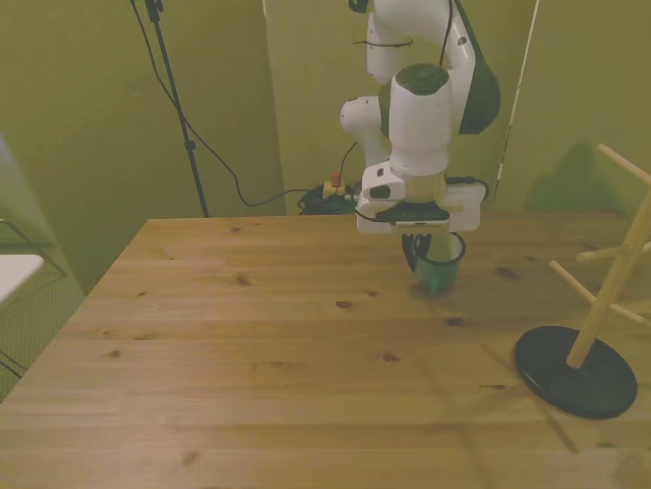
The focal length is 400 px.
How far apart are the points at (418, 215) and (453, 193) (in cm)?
6.3
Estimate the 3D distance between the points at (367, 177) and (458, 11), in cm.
30.9
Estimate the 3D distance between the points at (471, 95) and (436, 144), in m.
0.107
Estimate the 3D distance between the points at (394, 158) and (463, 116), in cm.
12.2
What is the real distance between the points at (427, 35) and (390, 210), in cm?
31.9
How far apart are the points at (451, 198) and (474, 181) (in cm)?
4.1
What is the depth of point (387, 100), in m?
0.578
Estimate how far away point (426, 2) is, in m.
0.648
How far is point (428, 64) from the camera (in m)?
0.525
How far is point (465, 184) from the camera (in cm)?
60.8
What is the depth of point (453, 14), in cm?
63.9
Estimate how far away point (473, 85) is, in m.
0.572
